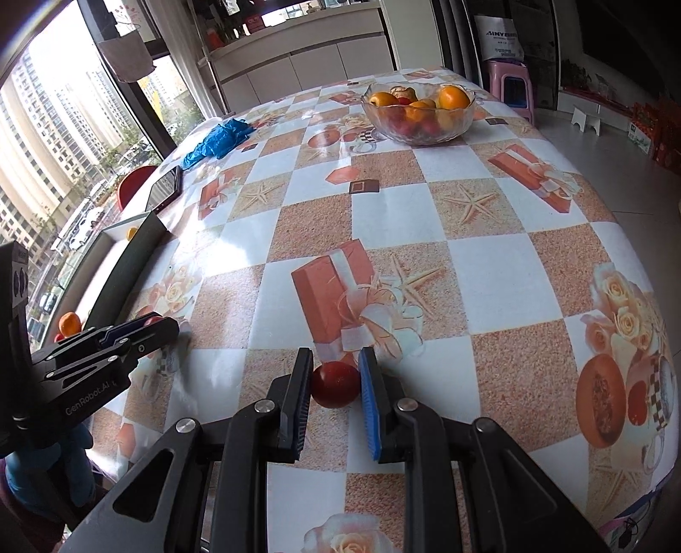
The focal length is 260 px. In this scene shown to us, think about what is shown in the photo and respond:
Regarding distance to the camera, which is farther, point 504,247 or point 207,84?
point 207,84

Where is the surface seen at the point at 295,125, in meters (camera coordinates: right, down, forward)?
(-0.061, -0.261, 0.351)

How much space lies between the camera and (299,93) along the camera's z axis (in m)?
0.503

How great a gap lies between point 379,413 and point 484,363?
0.237 ft

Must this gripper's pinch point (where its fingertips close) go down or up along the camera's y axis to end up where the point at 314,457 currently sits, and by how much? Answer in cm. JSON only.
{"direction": "down", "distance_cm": 4.5}

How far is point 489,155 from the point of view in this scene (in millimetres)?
196

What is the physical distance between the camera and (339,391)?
0.105 meters

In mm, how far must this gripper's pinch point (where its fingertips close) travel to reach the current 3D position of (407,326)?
42

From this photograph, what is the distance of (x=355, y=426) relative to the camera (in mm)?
114

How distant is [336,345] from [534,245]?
145mm

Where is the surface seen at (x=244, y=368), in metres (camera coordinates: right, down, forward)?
(-0.054, 0.046, 0.146)

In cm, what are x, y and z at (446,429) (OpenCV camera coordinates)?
(3.5, 4.3, 6.8)

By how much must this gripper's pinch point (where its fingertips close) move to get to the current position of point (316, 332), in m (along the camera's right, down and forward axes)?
(-0.011, -0.013, 0.019)

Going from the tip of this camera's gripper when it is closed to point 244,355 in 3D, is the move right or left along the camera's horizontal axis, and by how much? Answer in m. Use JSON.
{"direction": "left", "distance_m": 0.056}

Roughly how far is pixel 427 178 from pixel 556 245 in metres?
0.119

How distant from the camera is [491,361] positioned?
0.364ft

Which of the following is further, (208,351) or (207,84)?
(207,84)

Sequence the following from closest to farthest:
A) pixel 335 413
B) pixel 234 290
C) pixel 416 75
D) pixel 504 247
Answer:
1. pixel 335 413
2. pixel 504 247
3. pixel 234 290
4. pixel 416 75

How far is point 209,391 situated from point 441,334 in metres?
0.141

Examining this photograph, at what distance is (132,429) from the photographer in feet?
0.456

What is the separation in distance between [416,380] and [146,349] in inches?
6.68

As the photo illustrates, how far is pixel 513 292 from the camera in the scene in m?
0.126

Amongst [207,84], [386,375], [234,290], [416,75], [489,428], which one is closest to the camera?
[489,428]

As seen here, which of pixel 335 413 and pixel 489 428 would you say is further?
pixel 335 413

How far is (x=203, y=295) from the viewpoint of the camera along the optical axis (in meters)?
0.193

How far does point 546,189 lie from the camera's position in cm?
15.3

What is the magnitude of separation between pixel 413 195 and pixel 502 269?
0.091 meters
